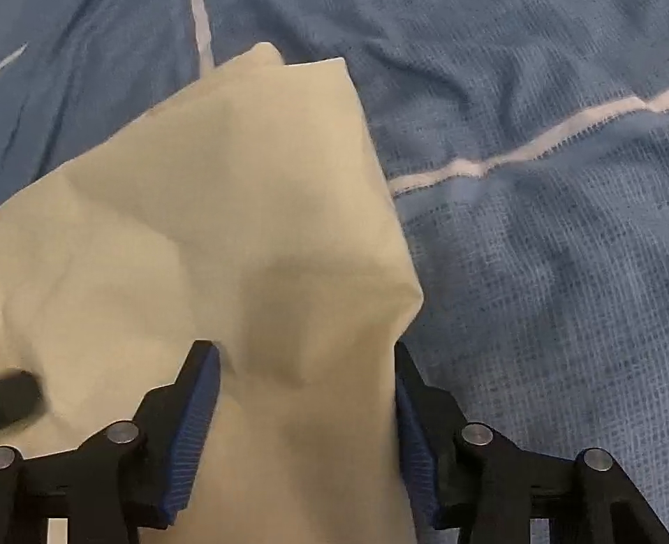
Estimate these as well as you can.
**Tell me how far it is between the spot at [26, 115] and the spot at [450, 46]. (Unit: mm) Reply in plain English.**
I get 269 millimeters.

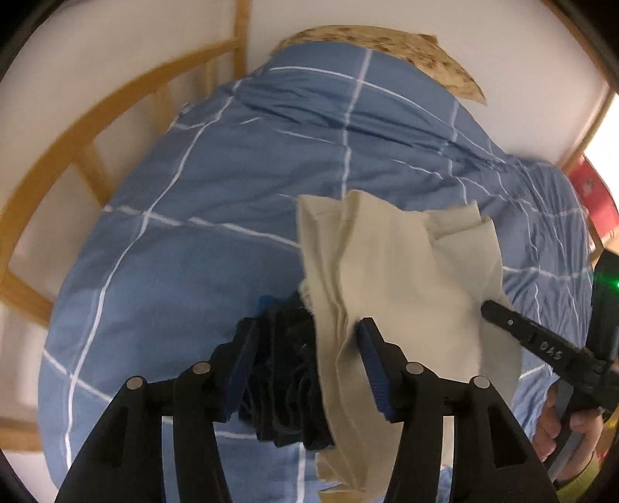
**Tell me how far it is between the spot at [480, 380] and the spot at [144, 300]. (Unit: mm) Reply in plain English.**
I get 352 millimeters.

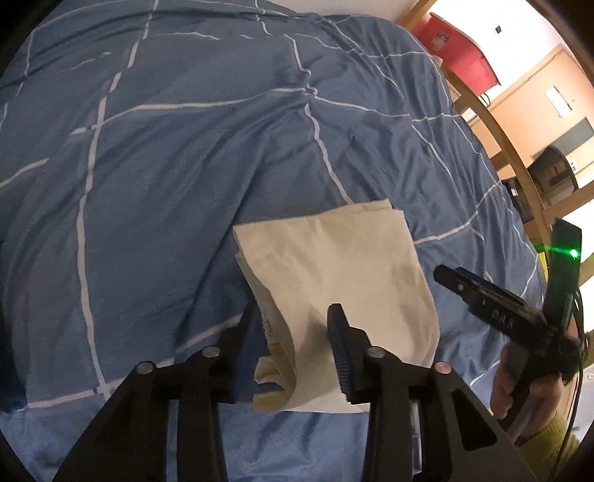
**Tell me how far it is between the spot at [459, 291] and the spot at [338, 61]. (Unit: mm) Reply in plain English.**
I get 554 millimeters.

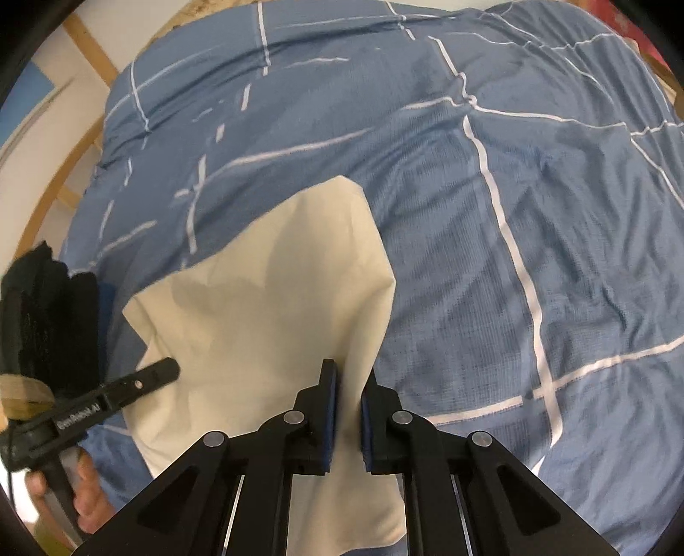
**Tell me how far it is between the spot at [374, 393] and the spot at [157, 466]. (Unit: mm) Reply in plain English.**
I get 189 millimeters.

